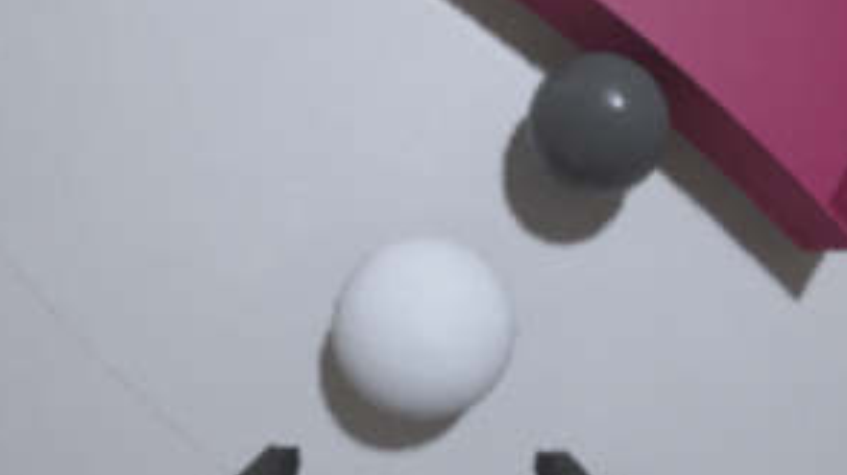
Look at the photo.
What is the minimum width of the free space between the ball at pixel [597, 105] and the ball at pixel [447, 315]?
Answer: 0.04 m
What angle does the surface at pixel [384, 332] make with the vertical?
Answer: 65 deg
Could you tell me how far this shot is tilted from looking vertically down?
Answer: 2 deg
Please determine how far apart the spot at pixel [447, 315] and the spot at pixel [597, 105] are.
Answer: 0.09 m
